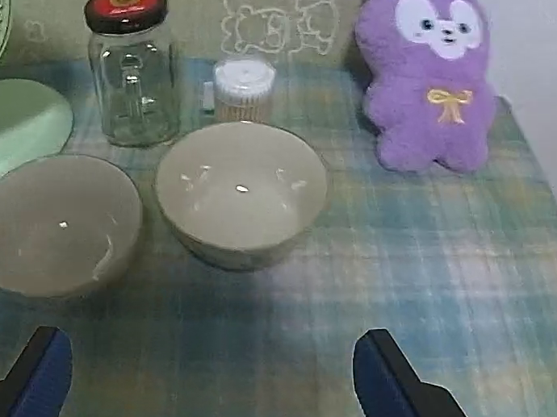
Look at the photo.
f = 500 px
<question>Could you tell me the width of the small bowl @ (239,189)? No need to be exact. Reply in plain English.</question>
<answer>12 centimeters, roughly.</answer>
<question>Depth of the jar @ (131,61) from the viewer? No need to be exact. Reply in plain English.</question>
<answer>Around 39 centimeters.</answer>
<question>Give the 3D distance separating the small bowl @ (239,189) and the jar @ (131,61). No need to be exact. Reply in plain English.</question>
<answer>The distance is about 14 centimeters.</answer>
